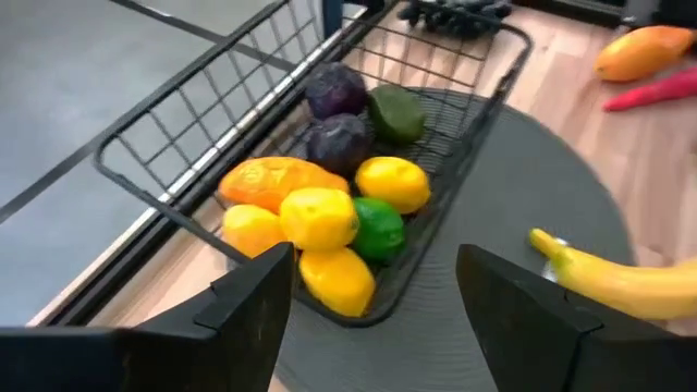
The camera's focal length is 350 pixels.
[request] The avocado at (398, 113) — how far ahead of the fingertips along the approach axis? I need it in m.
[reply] 0.285 metres.
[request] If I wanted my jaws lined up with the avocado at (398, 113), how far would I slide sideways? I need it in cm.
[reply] 3.9 centimetres to the right.
